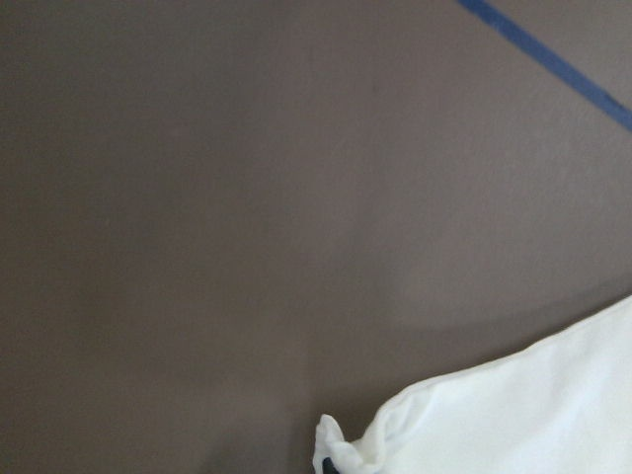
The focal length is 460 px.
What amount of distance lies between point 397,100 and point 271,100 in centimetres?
5.7

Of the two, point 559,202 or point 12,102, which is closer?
point 12,102

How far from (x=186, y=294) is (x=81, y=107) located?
0.091 meters

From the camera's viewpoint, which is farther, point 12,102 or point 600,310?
point 600,310

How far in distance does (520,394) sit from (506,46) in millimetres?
163

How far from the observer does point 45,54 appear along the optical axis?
0.194 m

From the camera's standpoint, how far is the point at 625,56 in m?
0.229

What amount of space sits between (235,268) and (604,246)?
0.572 ft

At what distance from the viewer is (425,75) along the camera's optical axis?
0.693ft

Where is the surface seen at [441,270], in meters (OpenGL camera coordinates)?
(0.056, -0.013, -0.204)

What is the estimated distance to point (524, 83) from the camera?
0.727 feet

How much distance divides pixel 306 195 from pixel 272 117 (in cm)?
3.8

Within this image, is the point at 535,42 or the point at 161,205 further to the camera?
the point at 535,42

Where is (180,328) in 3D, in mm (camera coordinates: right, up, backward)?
(-56, -37, -190)

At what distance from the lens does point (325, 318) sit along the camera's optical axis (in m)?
0.198

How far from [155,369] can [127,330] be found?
0.020 metres

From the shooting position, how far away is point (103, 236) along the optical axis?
7.50 inches

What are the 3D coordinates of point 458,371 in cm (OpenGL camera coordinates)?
(6.3, -5.8, -20.2)

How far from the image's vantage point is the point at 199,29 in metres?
0.206

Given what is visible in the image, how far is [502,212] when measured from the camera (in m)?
0.210

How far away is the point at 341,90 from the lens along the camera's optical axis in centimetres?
20.5
